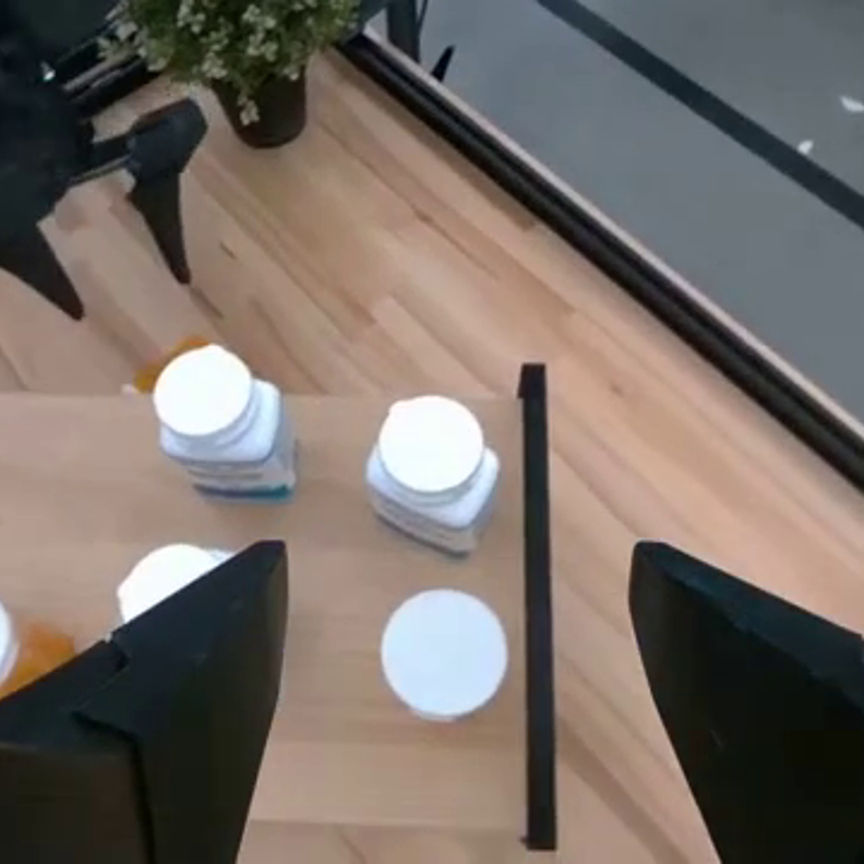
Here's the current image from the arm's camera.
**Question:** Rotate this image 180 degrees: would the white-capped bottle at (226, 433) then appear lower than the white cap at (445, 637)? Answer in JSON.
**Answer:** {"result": "yes"}

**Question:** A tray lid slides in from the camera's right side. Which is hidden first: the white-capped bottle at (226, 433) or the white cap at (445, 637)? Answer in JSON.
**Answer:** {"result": "the white cap"}

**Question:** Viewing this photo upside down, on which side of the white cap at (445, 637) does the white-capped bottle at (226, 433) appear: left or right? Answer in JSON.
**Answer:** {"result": "right"}

